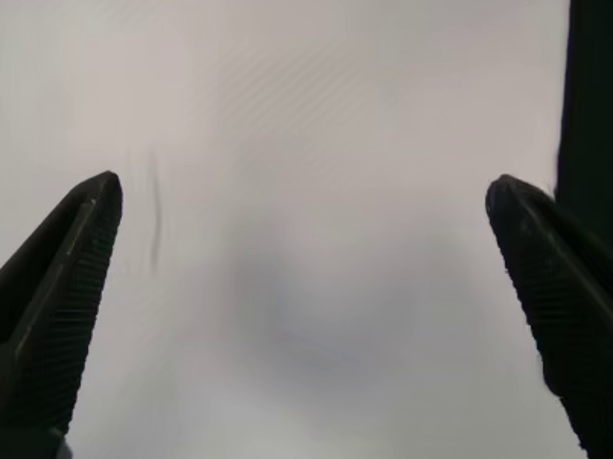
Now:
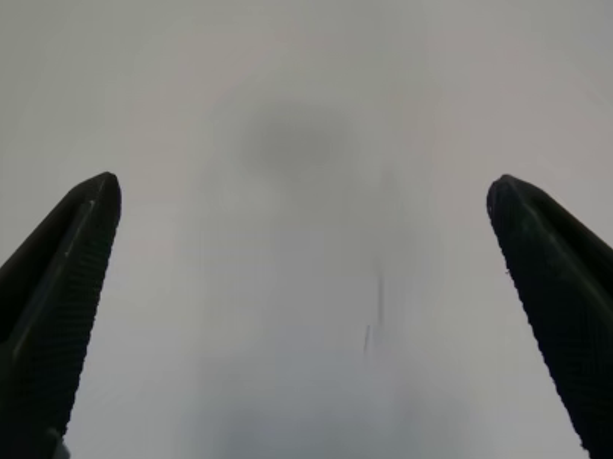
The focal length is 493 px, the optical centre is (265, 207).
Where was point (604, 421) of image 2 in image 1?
on the gripper
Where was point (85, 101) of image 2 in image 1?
out of view
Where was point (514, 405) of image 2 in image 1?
[326, 325]
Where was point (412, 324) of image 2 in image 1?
[205, 243]
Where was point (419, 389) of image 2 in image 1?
[211, 315]
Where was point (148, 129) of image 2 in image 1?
out of view
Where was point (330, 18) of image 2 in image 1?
out of view
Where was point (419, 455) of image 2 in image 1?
[208, 382]
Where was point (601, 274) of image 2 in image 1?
on the gripper
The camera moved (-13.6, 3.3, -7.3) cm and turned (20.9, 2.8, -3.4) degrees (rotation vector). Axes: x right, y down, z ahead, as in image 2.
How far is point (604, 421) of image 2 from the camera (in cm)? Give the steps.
In image 1: it moves with the camera, so can't triangulate
Estimated depth ≈ 7.7 cm
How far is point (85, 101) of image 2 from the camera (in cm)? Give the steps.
In image 1: out of view, so can't triangulate
Estimated depth ≈ 32.2 cm
